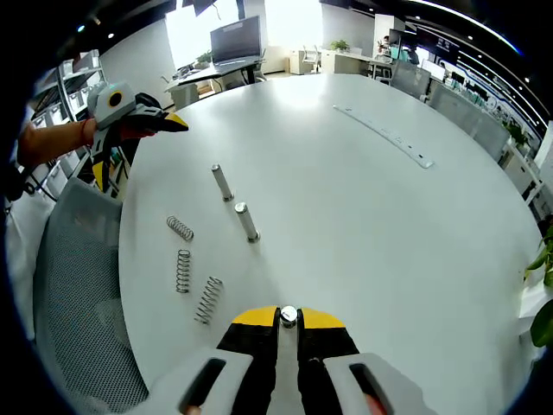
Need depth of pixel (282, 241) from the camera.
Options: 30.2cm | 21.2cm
21.2cm
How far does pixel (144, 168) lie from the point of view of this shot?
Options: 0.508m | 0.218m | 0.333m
0.333m
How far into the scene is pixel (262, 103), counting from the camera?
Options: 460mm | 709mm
460mm
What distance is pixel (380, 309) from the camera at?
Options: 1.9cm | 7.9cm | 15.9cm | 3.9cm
15.9cm
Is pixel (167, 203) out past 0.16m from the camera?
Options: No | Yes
Yes
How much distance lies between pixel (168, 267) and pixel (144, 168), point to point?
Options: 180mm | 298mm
298mm
